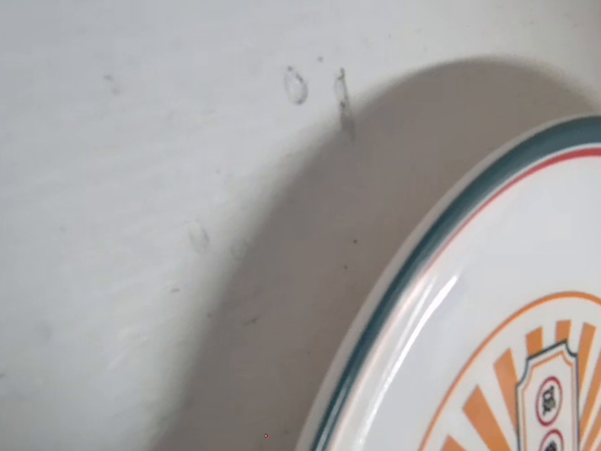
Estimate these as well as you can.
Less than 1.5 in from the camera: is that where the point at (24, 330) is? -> nope
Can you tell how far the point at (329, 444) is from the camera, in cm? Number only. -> 8.0
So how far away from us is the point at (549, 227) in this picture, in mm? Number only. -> 123
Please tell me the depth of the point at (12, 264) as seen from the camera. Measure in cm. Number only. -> 6.9
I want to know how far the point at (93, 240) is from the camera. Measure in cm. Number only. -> 7.5
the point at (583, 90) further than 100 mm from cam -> yep
